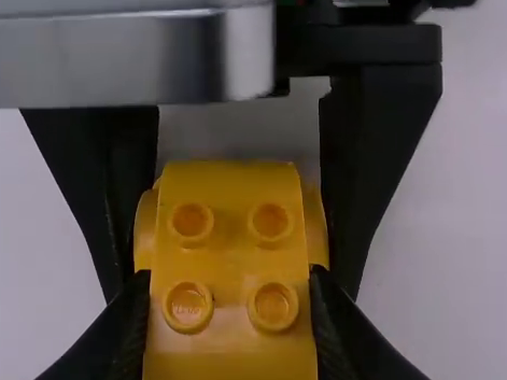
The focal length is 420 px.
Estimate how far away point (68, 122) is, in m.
0.10
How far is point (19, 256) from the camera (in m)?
0.15
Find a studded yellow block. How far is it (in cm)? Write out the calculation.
Location: (230, 234)
Opposite edges: (152, 276), (308, 276)
Size in the image = 308 - 152 = 156 px
Actual size ≈ 3.2 cm
Depth = focal length · actual size / size in the image = 420 · 3.2 / 156 = 8.6 cm
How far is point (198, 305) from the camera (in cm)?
8.2
